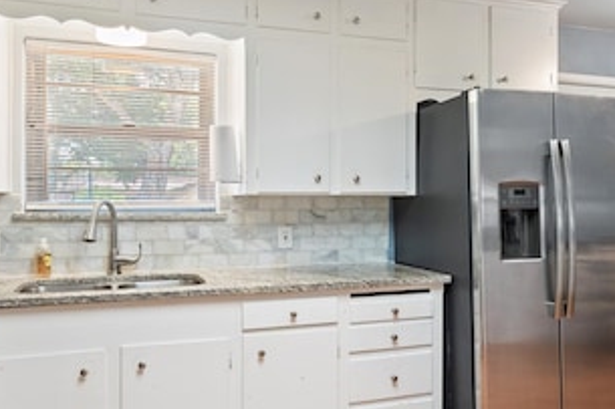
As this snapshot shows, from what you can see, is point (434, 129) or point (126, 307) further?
point (434, 129)

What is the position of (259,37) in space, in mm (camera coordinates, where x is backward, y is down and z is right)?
(-2933, -840, -245)

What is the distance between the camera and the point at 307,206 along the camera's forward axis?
332cm

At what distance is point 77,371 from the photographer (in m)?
2.32

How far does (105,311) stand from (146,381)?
34 centimetres

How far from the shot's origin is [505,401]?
276cm

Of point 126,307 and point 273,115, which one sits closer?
point 126,307

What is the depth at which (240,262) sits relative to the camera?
3.17m

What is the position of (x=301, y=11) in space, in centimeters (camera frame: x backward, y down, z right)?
(-302, -100, -3)

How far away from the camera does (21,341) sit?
2254 millimetres

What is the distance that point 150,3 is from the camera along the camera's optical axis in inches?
108

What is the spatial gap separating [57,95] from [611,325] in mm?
2982

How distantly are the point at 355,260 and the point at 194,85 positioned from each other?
134cm

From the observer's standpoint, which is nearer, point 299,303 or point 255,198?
point 299,303

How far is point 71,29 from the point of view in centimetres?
288

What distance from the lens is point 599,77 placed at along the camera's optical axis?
4163mm

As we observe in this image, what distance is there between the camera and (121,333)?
7.84 feet

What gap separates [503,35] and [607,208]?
117 centimetres

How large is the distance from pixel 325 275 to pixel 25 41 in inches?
73.5

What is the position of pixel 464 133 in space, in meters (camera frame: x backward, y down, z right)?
(-2.79, -0.34, 0.74)

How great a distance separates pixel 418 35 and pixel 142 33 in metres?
1.49
